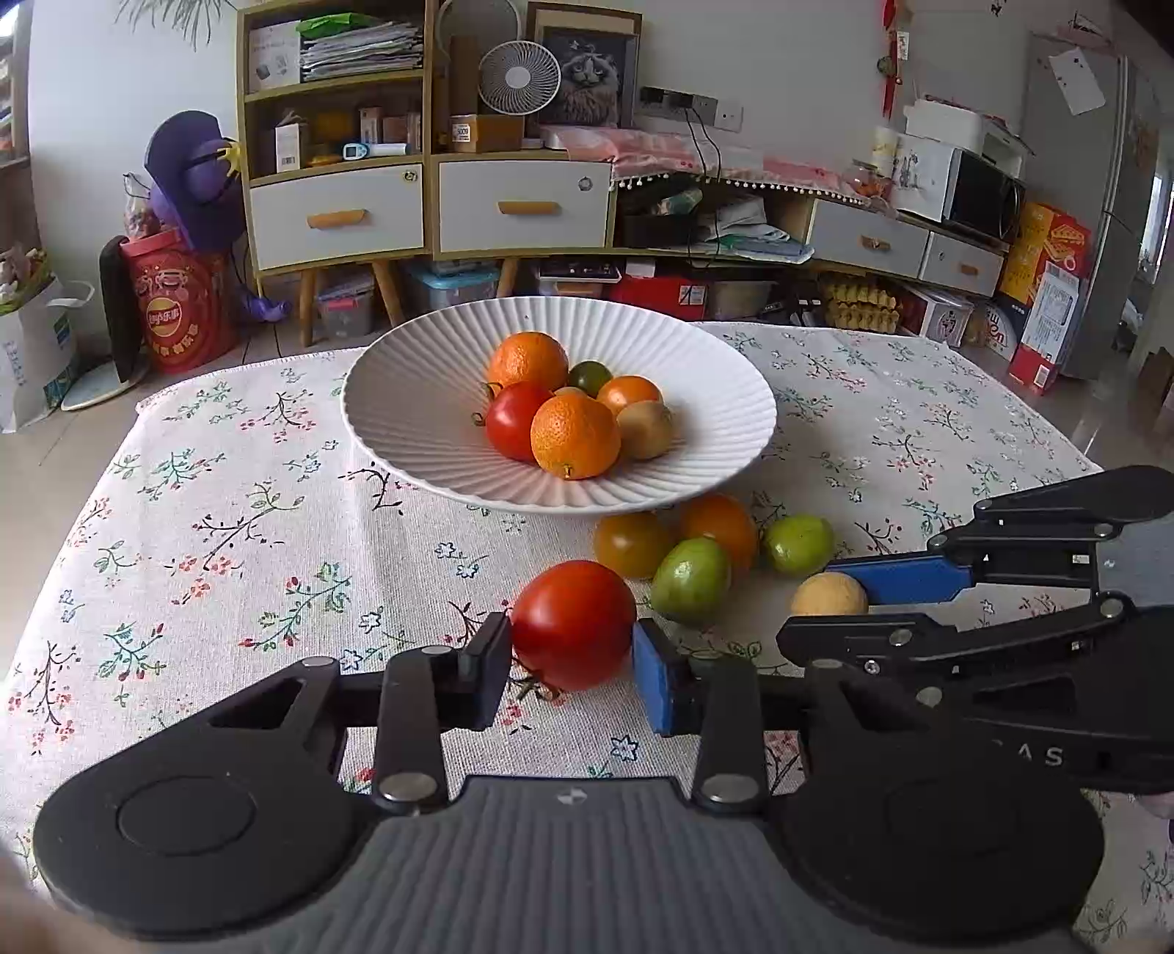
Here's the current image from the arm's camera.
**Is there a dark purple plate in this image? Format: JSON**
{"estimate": false}

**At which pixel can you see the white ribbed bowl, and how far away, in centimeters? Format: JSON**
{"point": [412, 412], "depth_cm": 24.6}

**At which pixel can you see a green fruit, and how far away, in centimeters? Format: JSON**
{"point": [798, 544], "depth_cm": 20.0}

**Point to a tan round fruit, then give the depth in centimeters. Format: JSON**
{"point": [830, 595], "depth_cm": 15.6}

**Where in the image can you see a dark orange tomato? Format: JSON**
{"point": [633, 544]}

